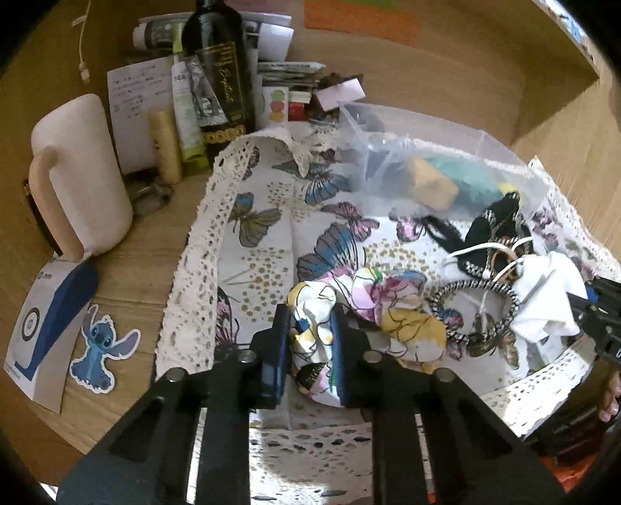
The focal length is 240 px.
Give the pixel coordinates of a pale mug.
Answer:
(77, 171)

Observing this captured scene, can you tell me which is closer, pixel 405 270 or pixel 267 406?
pixel 267 406

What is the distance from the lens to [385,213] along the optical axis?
0.21 metres

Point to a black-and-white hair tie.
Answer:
(474, 307)

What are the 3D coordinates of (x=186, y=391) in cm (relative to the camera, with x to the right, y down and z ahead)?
(-4.1, 4.6, 6.0)

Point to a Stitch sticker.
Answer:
(103,346)

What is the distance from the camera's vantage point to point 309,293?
0.12 m

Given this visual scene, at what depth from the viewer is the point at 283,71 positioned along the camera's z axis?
0.773ft

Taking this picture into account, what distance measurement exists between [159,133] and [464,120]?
55.5 centimetres

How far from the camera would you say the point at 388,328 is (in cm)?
10.8

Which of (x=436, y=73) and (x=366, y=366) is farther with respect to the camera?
(x=436, y=73)

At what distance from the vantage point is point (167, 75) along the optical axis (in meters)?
0.19

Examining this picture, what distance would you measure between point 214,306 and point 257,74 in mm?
264

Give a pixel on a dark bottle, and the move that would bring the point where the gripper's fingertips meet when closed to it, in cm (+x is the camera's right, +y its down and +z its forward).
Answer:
(221,69), offset (-8.8, -21.4, 4.1)

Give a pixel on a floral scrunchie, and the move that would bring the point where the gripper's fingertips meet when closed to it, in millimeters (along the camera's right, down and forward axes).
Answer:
(372, 310), offset (32, -5, -16)

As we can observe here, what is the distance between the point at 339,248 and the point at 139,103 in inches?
11.61

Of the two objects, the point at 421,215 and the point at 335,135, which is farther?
the point at 335,135

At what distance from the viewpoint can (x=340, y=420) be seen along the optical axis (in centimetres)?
9.2

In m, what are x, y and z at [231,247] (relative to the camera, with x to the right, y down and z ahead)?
(-0.058, -0.003, 0.169)

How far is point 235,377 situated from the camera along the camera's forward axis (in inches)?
2.57

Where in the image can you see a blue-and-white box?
(45, 330)

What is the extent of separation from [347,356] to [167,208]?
24.5 cm

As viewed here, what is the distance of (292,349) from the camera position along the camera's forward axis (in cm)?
10.5
